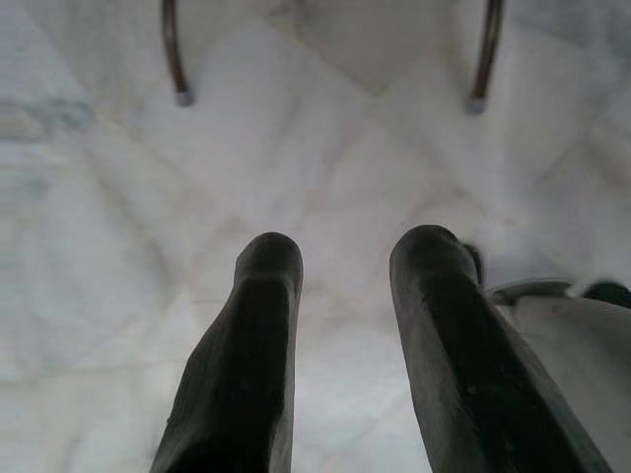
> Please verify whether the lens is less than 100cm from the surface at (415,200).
Yes.
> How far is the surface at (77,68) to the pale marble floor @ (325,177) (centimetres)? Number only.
46.6
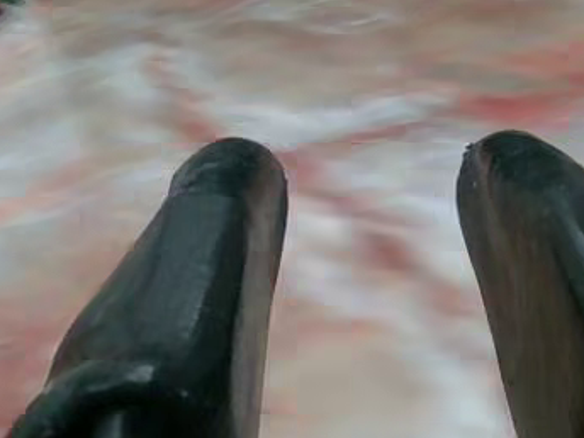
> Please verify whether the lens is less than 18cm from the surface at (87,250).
No.
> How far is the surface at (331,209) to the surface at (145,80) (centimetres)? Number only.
22.1
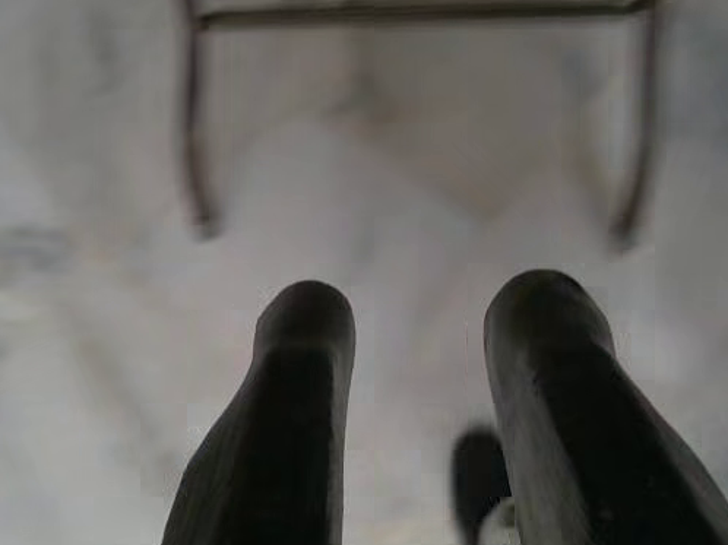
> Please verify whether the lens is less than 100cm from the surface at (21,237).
Yes.
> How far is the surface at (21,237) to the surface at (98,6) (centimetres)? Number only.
33.9
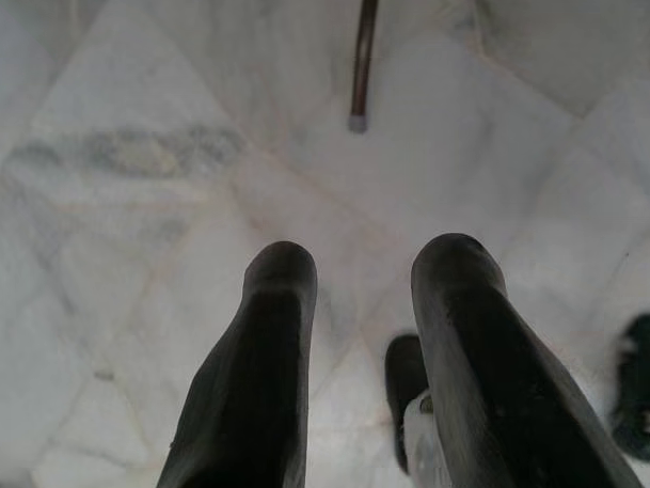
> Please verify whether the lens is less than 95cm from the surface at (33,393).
Yes.
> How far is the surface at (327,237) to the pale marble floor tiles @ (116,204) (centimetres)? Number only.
32.4
